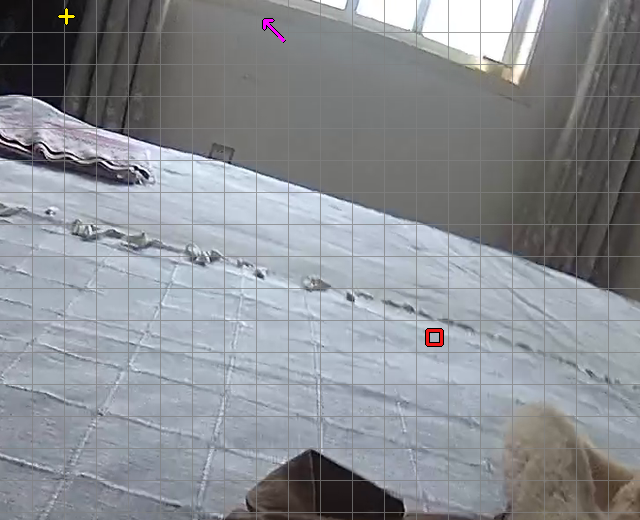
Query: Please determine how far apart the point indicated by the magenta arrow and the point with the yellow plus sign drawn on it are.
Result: 0.71 m.
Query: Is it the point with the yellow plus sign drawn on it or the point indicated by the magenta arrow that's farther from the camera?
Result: The point indicated by the magenta arrow.
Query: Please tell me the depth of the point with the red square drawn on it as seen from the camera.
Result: 0.75 m.
